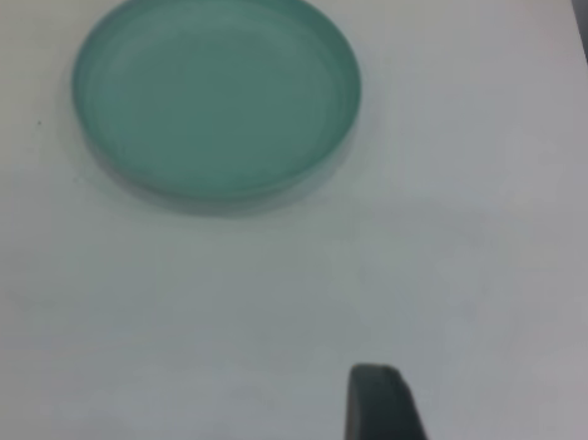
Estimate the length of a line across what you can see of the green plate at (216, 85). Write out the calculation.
Physical size ~ 20.1 cm
Edges: (73, 89), (359, 89)
Size in the image = 359 - 73 = 286 px
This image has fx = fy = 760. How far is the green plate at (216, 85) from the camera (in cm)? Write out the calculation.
Depth = focal length * physical size / size in the image = 760 * 20.1 / 286 = 53.4 cm
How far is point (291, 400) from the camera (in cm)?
43.8
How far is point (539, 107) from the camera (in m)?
0.550
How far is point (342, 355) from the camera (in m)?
0.452
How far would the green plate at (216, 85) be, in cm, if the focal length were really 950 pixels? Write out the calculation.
Depth = focal length * physical size / size in the image = 950 * 20.1 / 286 = 66.8 cm
